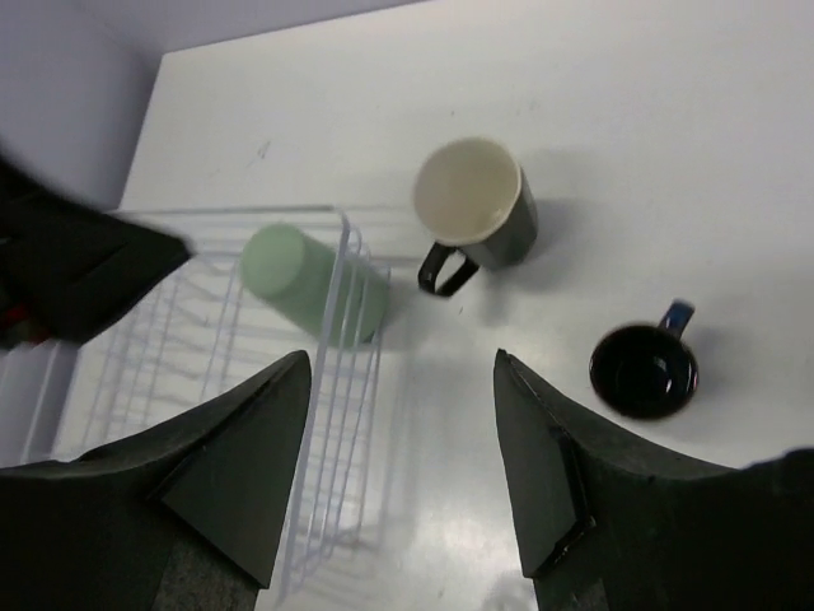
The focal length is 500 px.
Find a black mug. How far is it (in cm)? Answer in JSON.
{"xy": [642, 365], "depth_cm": 37.5}
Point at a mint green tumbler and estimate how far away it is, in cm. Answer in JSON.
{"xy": [286, 266], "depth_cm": 37.3}
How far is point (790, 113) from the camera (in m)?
0.382
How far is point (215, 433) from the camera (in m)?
0.086
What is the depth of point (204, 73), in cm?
69.2
